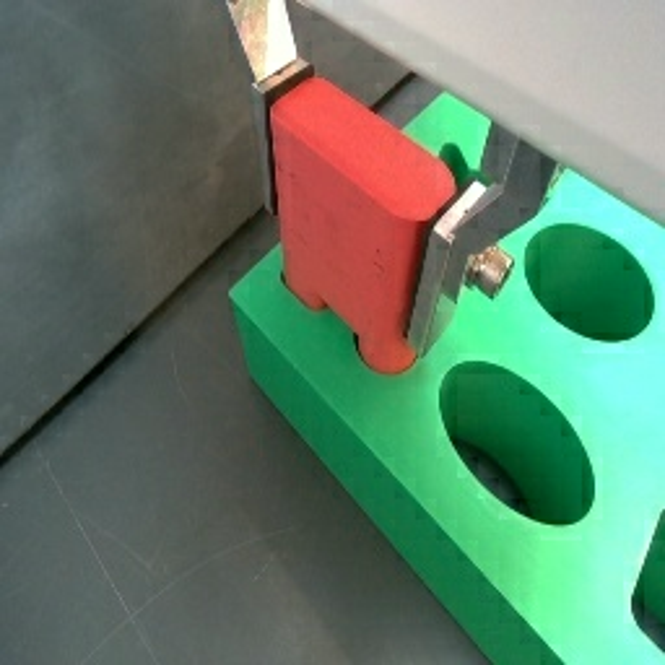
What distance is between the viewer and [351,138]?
0.429ft

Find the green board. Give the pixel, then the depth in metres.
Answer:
(393, 494), 0.147 metres

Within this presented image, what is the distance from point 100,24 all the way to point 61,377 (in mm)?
143

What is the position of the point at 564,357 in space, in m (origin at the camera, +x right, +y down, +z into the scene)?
(0.096, 0.007, 0.162)

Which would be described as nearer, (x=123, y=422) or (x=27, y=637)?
(x=27, y=637)

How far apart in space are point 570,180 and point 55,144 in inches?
10.44

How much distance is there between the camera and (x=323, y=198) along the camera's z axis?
0.446 ft

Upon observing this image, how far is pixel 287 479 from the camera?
19.1 cm

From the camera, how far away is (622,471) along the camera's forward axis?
13.5cm

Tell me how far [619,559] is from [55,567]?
215 mm

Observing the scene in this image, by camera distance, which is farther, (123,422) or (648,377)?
(123,422)

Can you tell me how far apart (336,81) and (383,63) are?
5.2cm

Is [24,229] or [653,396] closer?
[653,396]

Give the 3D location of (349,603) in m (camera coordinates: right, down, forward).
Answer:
(0.010, 0.083, 0.166)

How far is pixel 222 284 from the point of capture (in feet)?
0.820

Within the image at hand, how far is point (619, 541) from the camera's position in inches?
4.94

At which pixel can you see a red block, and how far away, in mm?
(351, 209), 128 mm

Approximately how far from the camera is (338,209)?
132 mm

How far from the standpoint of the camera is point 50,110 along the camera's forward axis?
0.670ft
